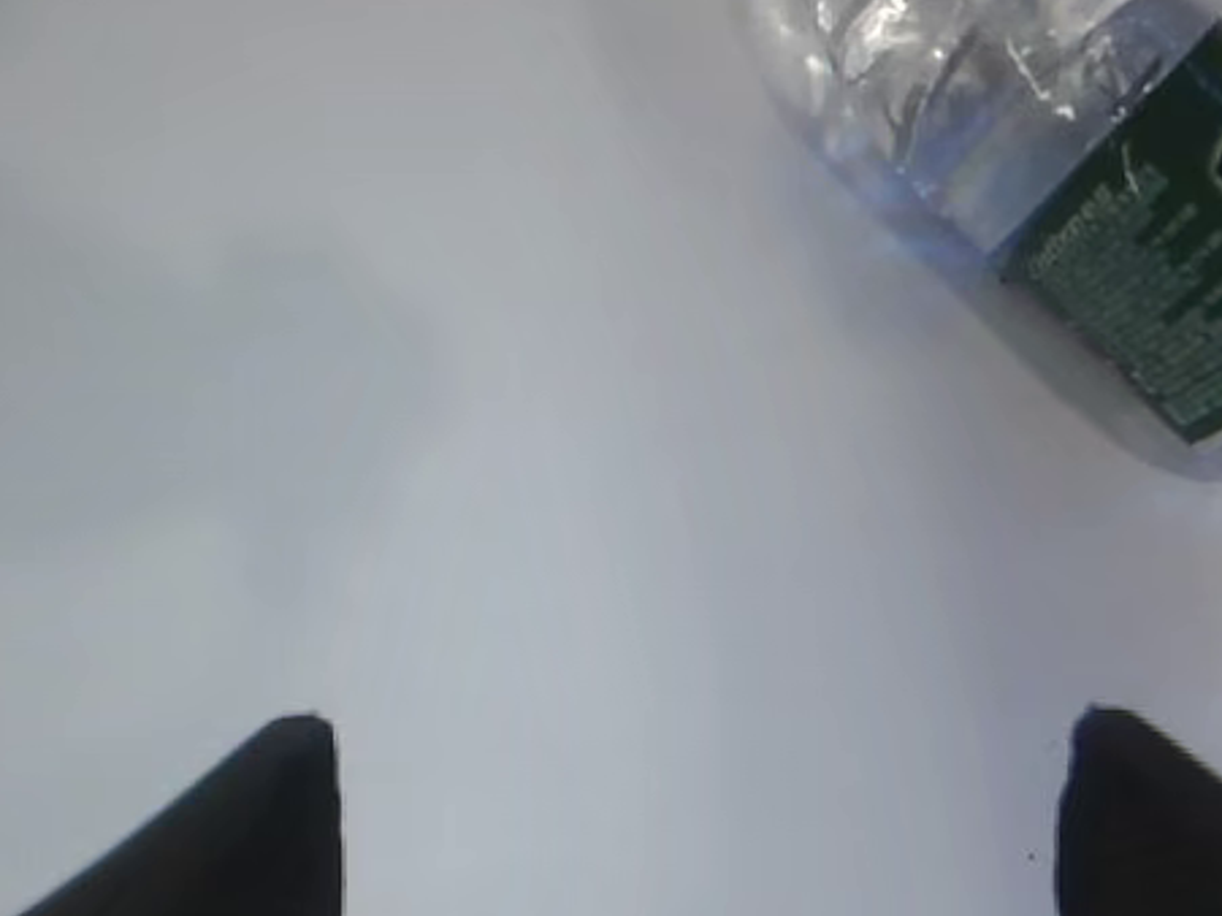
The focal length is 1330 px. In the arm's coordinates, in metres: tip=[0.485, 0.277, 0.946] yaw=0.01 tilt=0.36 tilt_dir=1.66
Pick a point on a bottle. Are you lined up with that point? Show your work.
Bottle: pixel (976, 42)
Spot straight below the gripper: (707, 599)
Gap right in the picture ≈ 0.048 m
Gap up in the picture ≈ 0.109 m
Picture right, in the arm's axes = (cos(yaw), sin(yaw)) = (cos(0.01), sin(0.01)) = (1.000, 0.010)
Picture up, in the arm's axes = (-sin(yaw), cos(yaw)) = (-0.010, 1.000)
Move = gap right × picture right + gap up × picture up = 0.048 × (1.000, 0.010) + 0.109 × (-0.010, 1.000) = (0.047, 0.109) m
Goal = tip + move = (0.485, 0.277) + (0.047, 0.109) = (0.532, 0.386) m
Distance to move = √(0.047² + 0.109²) = 0.119 m
Lined up (within 0.02 m)? 0.119 ≥ 0.02, so no
